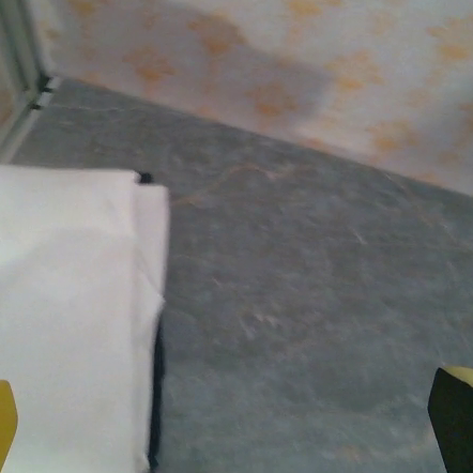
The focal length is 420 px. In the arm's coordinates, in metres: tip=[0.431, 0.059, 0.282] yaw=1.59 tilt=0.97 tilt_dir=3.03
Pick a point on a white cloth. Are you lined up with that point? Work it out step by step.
White cloth: at (21, 273)
Where the gripper would land if lowered vertically: (160, 443)
Error right in the image ~ -0.095 m
Error up in the image ~ 0.089 m
Image right, in the arm's axes = (cos(yaw), sin(yaw)) = (cos(1.59), sin(1.59)) = (-0.019, 1.000)
Image up, in the arm's axes = (-sin(yaw), cos(yaw)) = (-1.000, -0.019)
Move = error right * image right + error up * image up = -0.095 * (-0.019, 1.000) + 0.089 * (-1.000, -0.019) = (-0.087, -0.097) m
Goal = tip + move = (0.431, 0.059) + (-0.087, -0.097) = (0.344, -0.038) m
Length of the move = sqrt((-0.087)**2 + (-0.097)**2) = 0.130 m
Lined up (within 0.02 m)? 0.130 >= 0.02, so no
